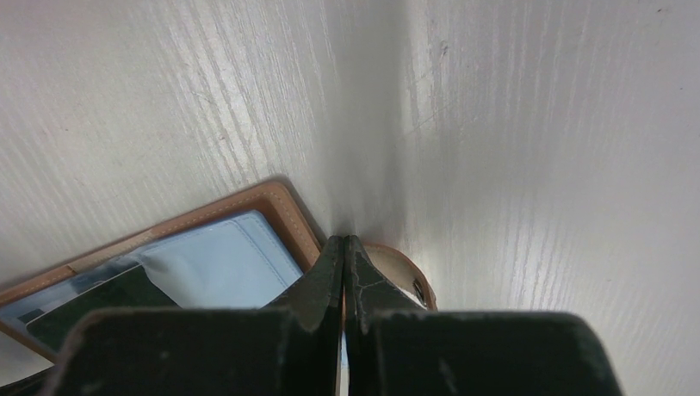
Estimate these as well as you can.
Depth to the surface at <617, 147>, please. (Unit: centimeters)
About 12.9 cm from the camera.
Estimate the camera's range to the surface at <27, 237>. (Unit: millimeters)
About 146 mm.
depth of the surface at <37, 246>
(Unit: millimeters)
It's about 149 mm away.
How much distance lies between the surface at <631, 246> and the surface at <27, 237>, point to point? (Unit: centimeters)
Straight line: 24.6 cm.
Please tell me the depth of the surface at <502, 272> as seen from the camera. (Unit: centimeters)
The depth is 16.1 cm.
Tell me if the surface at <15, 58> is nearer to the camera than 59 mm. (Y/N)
N.
